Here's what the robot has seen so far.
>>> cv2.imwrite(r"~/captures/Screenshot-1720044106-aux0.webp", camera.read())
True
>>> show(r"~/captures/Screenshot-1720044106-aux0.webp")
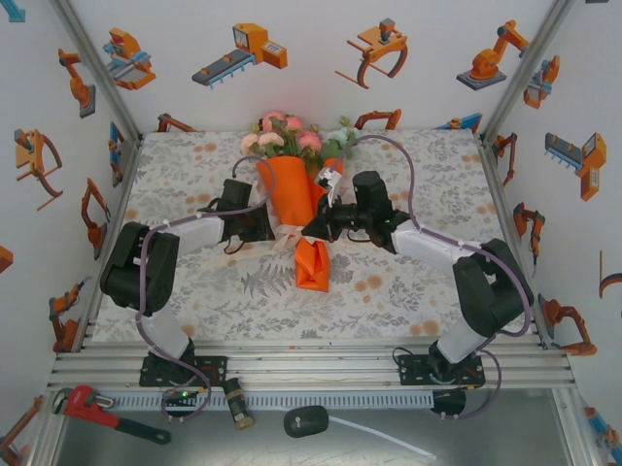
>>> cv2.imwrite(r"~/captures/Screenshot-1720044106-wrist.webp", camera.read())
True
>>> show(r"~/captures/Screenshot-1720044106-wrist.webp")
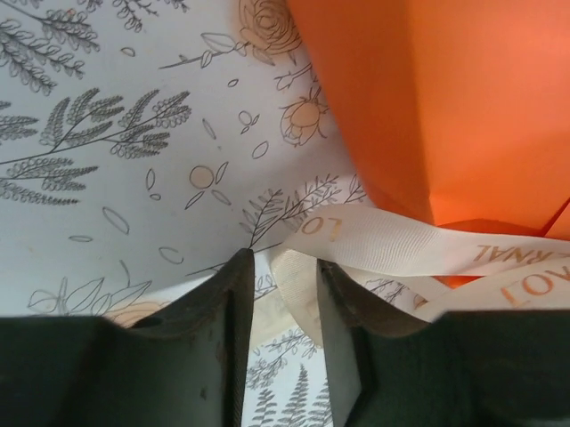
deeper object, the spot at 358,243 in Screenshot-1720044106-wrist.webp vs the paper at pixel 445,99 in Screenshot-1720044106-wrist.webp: spot at 358,243 in Screenshot-1720044106-wrist.webp
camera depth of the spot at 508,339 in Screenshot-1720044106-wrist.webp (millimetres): 32
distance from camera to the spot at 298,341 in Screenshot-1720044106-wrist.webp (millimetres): 178
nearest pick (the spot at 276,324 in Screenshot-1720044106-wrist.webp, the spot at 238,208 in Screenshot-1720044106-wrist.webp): spot at 238,208 in Screenshot-1720044106-wrist.webp
